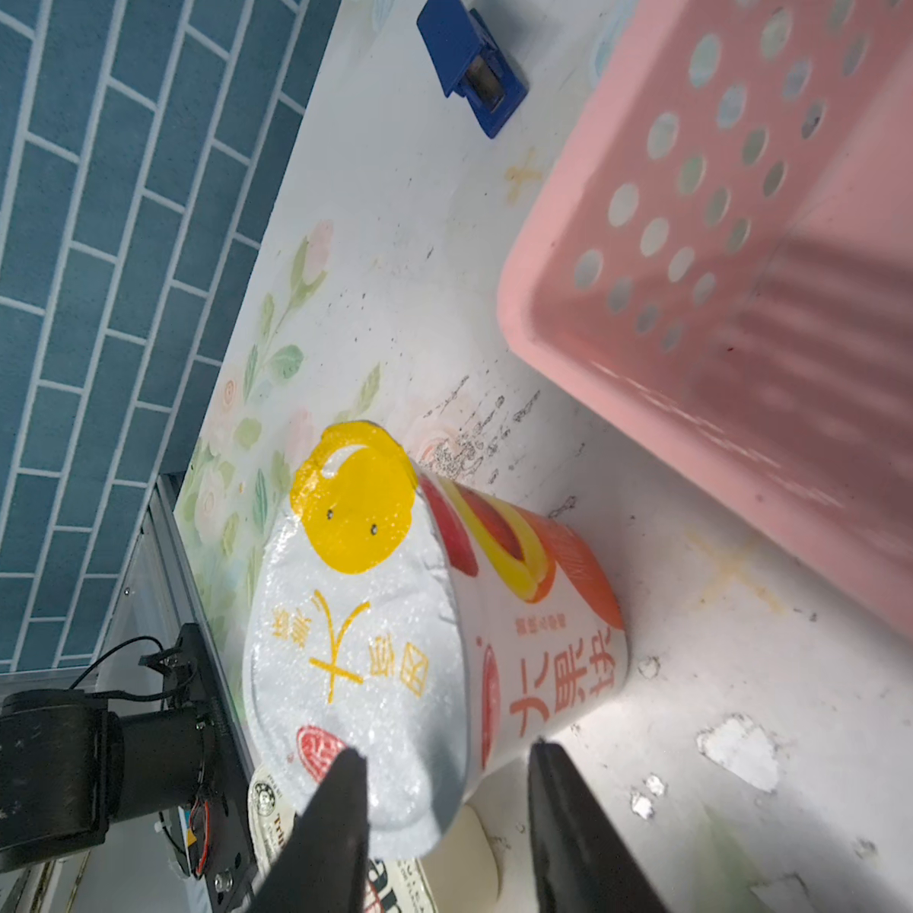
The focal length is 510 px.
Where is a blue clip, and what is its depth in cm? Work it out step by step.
Location: (471, 65)
Endpoints: (440, 81), (498, 45)
Size in pixels = sqrt((498 - 440)^2 + (81 - 45)^2) = 68 px
Actual size ≈ 3.2 cm
Depth = focal length * actual size / size in pixels = 510 * 3.2 / 68 = 24.0 cm
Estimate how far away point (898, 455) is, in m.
0.130
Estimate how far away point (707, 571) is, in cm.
15.9
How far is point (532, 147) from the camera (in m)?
0.237
